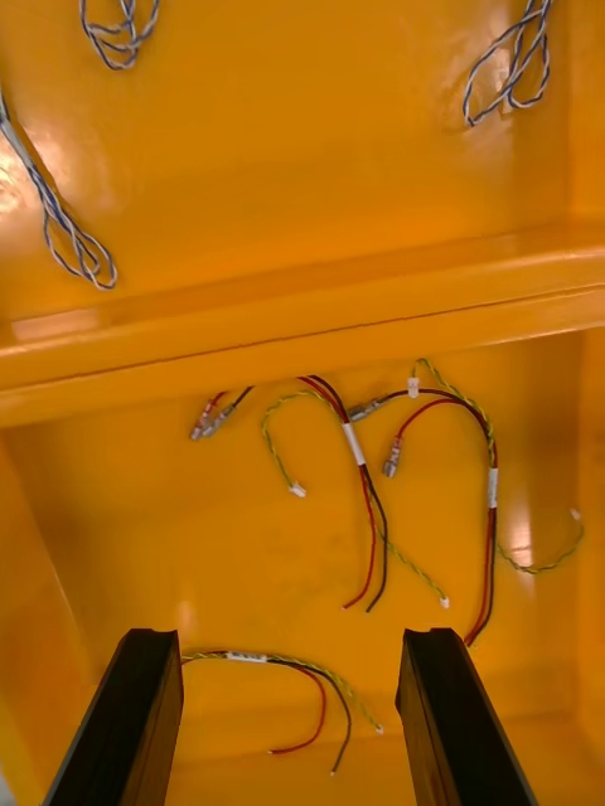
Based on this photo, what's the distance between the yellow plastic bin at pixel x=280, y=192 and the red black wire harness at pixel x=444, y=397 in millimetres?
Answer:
127 mm
